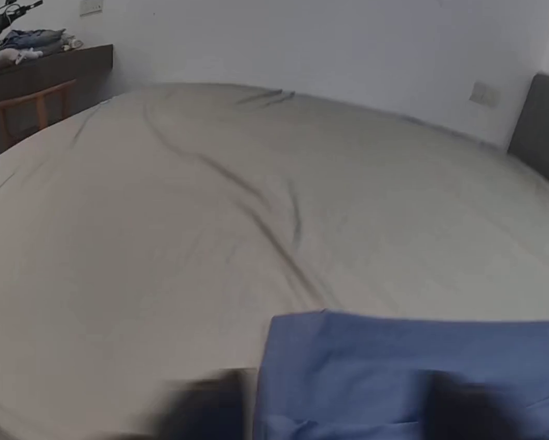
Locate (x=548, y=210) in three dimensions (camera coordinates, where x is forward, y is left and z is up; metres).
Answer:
(0.643, -0.840, 0.051)

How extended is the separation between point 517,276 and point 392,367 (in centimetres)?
32.4

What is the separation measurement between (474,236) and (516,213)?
0.268 meters

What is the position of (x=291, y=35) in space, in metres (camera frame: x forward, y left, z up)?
(1.212, -0.040, 0.857)

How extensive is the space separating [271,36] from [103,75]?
3.056ft

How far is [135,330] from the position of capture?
26.9 cm

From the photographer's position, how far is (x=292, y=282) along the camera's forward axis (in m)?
0.340

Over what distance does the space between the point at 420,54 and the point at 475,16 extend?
0.370 m

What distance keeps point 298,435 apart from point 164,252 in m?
0.265

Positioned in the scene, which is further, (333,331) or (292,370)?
(333,331)

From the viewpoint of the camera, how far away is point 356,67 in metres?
1.246

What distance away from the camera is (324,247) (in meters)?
0.399

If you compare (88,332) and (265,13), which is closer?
(88,332)

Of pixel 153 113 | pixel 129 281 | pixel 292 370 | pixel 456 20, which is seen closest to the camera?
pixel 292 370

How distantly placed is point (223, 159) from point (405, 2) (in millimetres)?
1179

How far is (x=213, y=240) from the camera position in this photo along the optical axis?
1.291ft

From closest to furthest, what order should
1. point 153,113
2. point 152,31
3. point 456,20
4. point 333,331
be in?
1. point 333,331
2. point 153,113
3. point 456,20
4. point 152,31

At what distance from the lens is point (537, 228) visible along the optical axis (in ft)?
1.729

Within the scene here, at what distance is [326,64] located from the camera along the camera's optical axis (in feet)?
4.142

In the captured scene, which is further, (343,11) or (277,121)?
(343,11)

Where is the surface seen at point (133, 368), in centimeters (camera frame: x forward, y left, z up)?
(23.3, 13.6, -13.0)

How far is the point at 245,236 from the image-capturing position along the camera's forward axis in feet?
1.328

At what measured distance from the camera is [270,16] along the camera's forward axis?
1.176 meters
